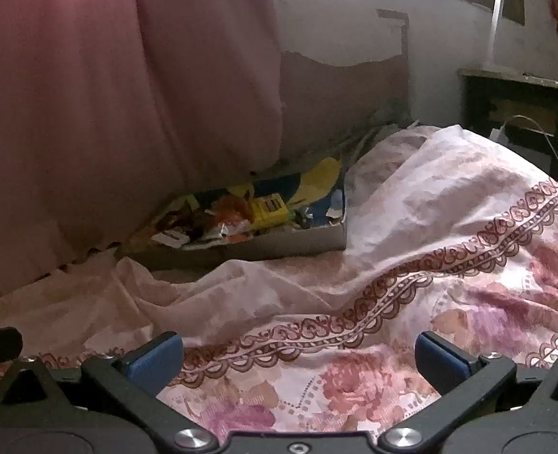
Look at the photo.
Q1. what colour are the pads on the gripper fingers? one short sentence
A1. The gripper pads are blue.

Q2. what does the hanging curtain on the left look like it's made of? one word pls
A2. Fabric

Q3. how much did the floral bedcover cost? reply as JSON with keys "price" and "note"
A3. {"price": null, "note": "can't tell the price from the photo"}

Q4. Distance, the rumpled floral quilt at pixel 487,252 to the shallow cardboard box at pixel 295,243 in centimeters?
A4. 24.4 centimeters

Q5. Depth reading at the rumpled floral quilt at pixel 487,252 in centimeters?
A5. 38.7 centimeters

